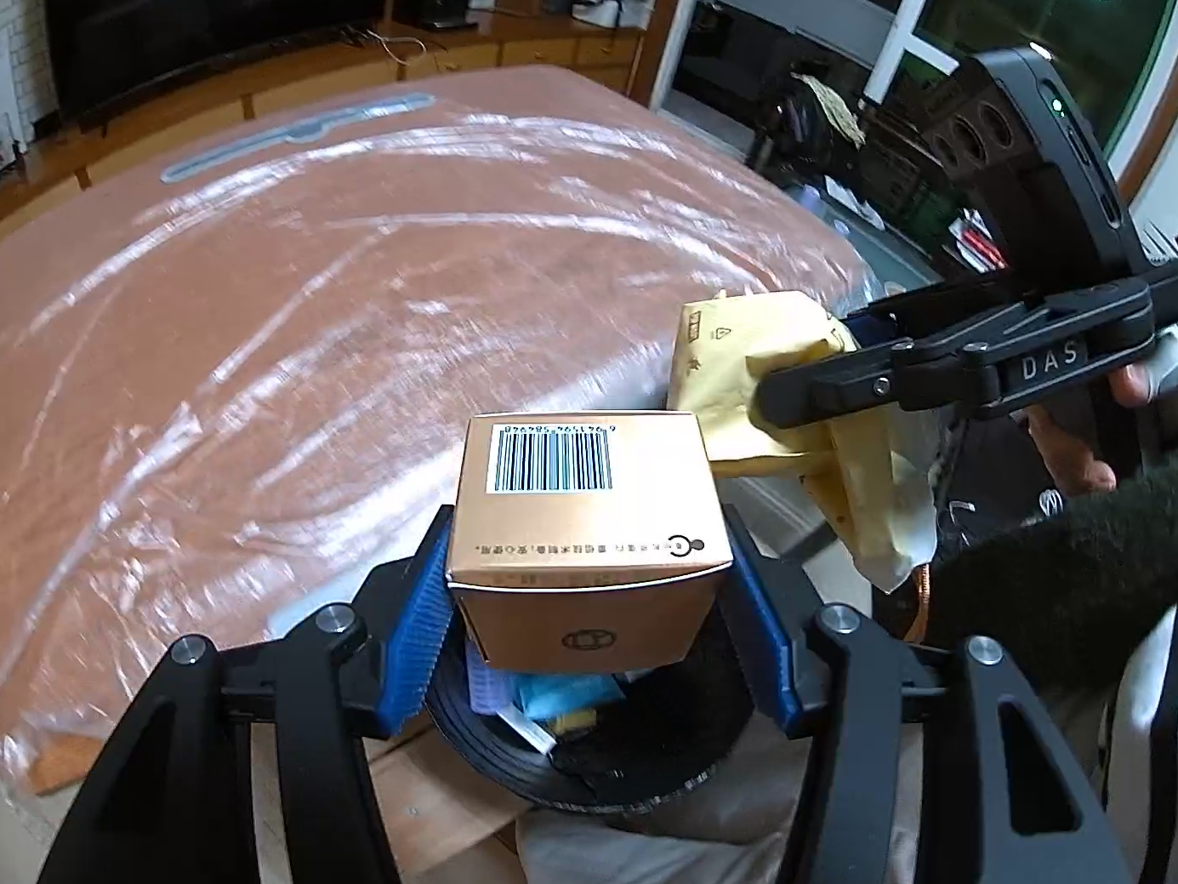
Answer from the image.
Q: For a two-finger grasp, how wide is the gold cardboard box?
A: 5.4cm.
